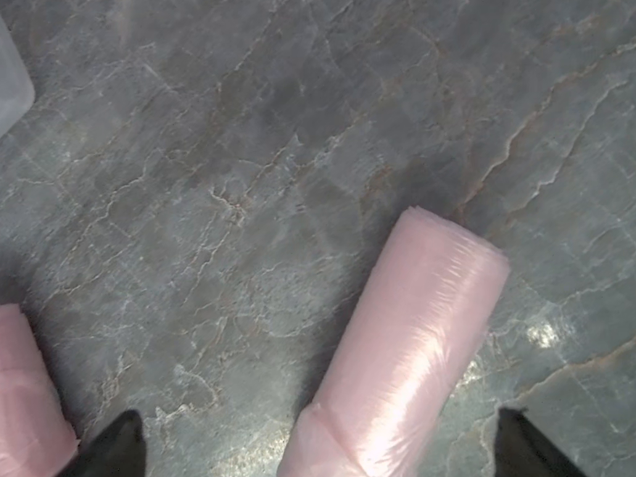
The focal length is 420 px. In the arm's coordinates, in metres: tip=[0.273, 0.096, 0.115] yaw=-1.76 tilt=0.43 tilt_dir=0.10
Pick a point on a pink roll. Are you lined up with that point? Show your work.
Pink roll: at (392, 373)
Where the gripper would land: (343, 305)
Offset right in the image ~ 0.021 m
Offset up in the image ~ -0.012 m
Image right, in the arm's axes = (cos(yaw), sin(yaw)) = (cos(-1.76), sin(-1.76)) = (-0.188, -0.982)
Image up, in the arm's axes = (-sin(yaw), cos(yaw)) = (0.982, -0.188)
Move = offset right * image right + offset up * image up = 0.021 * (-0.188, -0.982) + (-0.012) * (0.982, -0.188) = (-0.016, -0.018) m
Target = tip + move = (0.273, 0.096) + (-0.016, -0.018) = (0.257, 0.078) m
Length of the move = sqrt((-0.016)**2 + (-0.018)**2) = 0.024 m
Lined up (within 0.02 m)? 0.024 >= 0.02, so no
